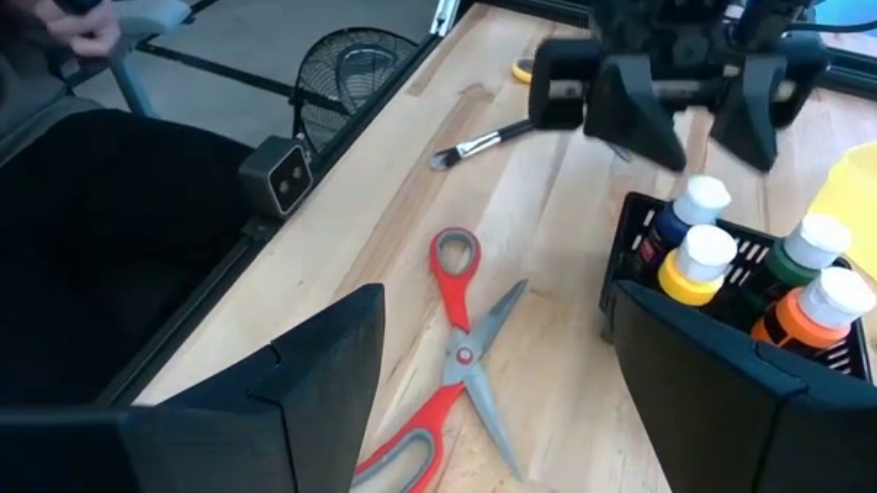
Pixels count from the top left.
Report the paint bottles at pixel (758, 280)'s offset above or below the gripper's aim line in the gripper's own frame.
3.3 in down
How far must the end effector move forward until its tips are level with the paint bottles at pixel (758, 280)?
7.0 in
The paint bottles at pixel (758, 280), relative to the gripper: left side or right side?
Right
